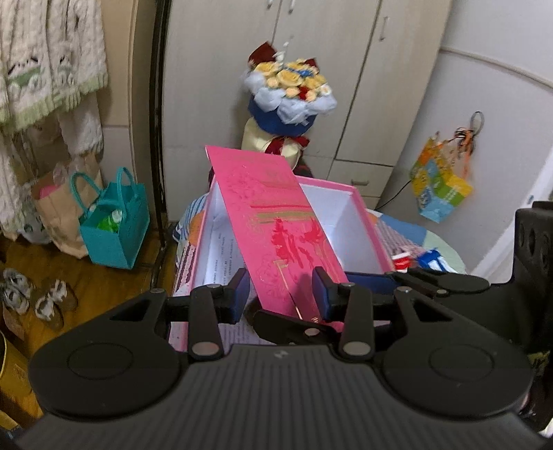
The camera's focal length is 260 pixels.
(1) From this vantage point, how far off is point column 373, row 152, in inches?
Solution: 42.8 inches
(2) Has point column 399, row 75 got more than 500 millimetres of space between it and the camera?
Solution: yep
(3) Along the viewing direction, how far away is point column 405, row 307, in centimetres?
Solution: 7.9 centimetres
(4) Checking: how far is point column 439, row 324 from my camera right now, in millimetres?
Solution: 62 millimetres
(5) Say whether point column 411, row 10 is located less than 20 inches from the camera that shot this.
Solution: nope
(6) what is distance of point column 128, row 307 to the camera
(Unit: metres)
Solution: 0.077 metres
